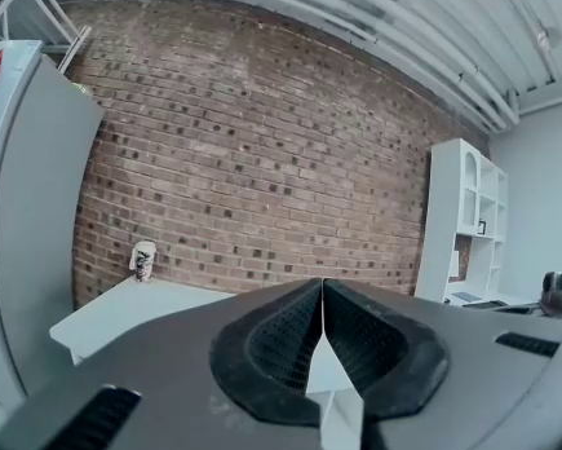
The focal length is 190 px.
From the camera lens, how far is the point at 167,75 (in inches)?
32.61

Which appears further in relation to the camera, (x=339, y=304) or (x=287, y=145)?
(x=287, y=145)

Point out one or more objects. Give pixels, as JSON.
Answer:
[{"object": "cup", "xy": [141, 261]}]

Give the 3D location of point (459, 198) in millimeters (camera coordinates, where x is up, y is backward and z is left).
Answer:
(120, -903, -1102)

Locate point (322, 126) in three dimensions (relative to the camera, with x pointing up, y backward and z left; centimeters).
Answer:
(57.1, -101.2, -22.8)

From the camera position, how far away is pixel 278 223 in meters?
1.03

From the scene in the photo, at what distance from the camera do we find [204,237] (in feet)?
3.18

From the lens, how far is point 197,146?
2.995 ft

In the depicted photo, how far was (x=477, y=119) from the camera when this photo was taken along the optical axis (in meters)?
1.24

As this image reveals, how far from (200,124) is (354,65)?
110.2cm

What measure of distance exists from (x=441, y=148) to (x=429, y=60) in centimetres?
69.1

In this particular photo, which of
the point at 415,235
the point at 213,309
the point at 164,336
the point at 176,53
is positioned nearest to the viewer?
the point at 164,336

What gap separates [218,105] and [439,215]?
152.3cm

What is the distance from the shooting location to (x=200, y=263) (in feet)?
3.21

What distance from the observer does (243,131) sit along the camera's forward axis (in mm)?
943

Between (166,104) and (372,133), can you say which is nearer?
(166,104)

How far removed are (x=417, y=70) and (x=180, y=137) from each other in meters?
1.75

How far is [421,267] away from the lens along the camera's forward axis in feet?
3.80
